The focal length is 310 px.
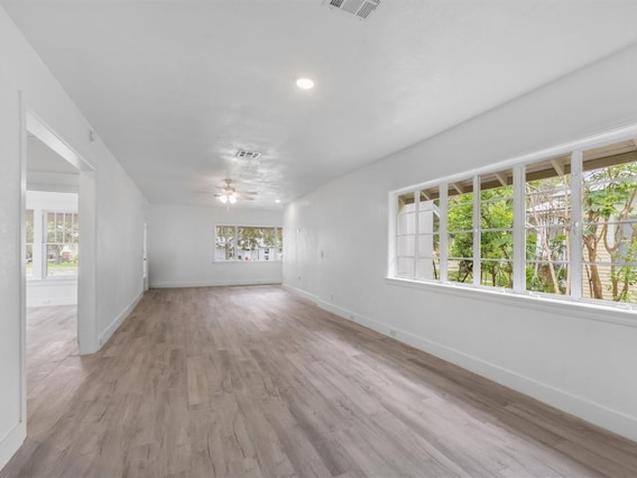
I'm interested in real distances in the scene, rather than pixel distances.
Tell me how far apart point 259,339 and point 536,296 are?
3368 millimetres

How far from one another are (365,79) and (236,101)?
1.25 metres

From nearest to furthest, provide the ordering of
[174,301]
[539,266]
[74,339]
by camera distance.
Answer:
1. [539,266]
2. [74,339]
3. [174,301]

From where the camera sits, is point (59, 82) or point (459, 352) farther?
point (459, 352)

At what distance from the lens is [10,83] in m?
1.96

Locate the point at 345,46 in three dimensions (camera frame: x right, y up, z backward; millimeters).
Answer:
(193, 1340, -2176)

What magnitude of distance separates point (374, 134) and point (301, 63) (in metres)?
1.64

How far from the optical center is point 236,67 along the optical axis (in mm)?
2450

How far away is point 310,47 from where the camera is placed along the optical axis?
2.19 m

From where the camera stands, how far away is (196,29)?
6.64 feet

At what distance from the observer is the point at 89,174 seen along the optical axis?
3.85 meters

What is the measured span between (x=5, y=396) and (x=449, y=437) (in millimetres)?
2810

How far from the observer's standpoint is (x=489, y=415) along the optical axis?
2.40 metres

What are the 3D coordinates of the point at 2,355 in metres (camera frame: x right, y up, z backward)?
(-1.87, -0.69, -1.89)

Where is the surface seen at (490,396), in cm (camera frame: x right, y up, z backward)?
(151, -138, -271)

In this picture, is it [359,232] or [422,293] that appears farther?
[359,232]

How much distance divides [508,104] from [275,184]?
475 centimetres

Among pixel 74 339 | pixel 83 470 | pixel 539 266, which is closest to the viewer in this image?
pixel 83 470

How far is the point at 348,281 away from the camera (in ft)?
19.1

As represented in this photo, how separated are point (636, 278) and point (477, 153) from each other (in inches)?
67.0

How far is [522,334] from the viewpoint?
2804mm

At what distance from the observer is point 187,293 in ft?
28.8

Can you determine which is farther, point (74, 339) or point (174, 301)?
point (174, 301)
